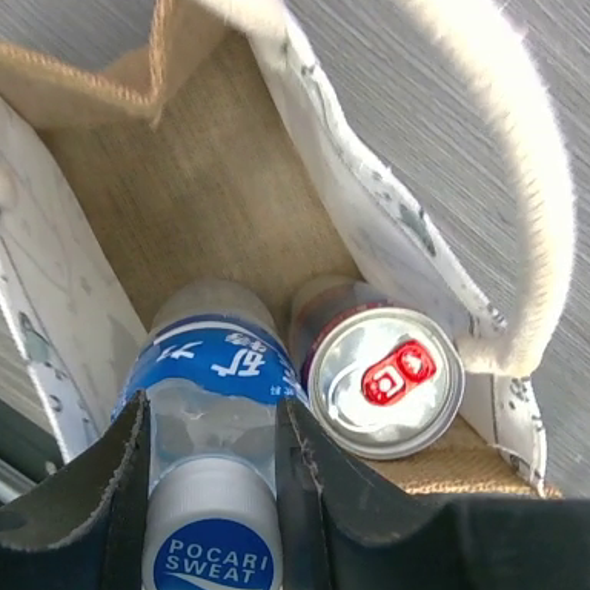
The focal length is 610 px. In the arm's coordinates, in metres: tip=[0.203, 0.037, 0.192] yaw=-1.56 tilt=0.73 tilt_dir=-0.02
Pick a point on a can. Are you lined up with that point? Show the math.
Can: at (381, 372)
Spot straight below the gripper: (221, 410)
Offset right in the image ≈ 0.053 m
Offset up in the image ≈ -0.001 m
Image right, in the arm's axes = (cos(yaw), sin(yaw)) = (cos(-1.56), sin(-1.56)) = (0.011, -1.000)
Image up, in the arm's axes = (-sin(yaw), cos(yaw)) = (1.000, 0.011)
Move = offset right * image right + offset up * image up = 0.053 * (0.011, -1.000) + (-0.001) * (1.000, 0.011) = (0.000, -0.053) m
New position = tip + move = (0.203, 0.037) + (0.000, -0.053) = (0.203, -0.016) m
Length of the move = sqrt(0.000^2 + (-0.053)^2) = 0.053 m
Lined up (within 0.02 m)? 0.053 >= 0.02, so no
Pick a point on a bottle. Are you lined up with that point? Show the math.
Bottle: at (214, 372)
Spot straight below the gripper: (221, 410)
Offset right in the image ≈ -0.001 m
Offset up in the image ≈ 0.006 m
Image right, in the arm's axes = (cos(yaw), sin(yaw)) = (cos(-1.56), sin(-1.56)) = (0.011, -1.000)
Image up, in the arm's axes = (-sin(yaw), cos(yaw)) = (1.000, 0.011)
Move = offset right * image right + offset up * image up = -0.001 * (0.011, -1.000) + 0.006 * (1.000, 0.011) = (0.006, 0.001) m
New position = tip + move = (0.203, 0.037) + (0.006, 0.001) = (0.209, 0.038) m
Length of the move = sqrt(0.006^2 + 0.001^2) = 0.006 m
Lined up (within 0.02 m)? 0.006 < 0.02, so yes
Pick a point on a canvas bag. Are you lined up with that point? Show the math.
Canvas bag: at (205, 157)
Spot straight below the gripper: (221, 410)
Offset right in the image ≈ -0.004 m
Offset up in the image ≈ 0.085 m
Image right, in the arm's axes = (cos(yaw), sin(yaw)) = (cos(-1.56), sin(-1.56)) = (0.011, -1.000)
Image up, in the arm's axes = (-sin(yaw), cos(yaw)) = (1.000, 0.011)
Move = offset right * image right + offset up * image up = -0.004 * (0.011, -1.000) + 0.085 * (1.000, 0.011) = (0.085, 0.005) m
New position = tip + move = (0.203, 0.037) + (0.085, 0.005) = (0.288, 0.042) m
Length of the move = sqrt(0.085^2 + 0.005^2) = 0.085 m
Lined up (within 0.02 m)? 0.085 >= 0.02, so no
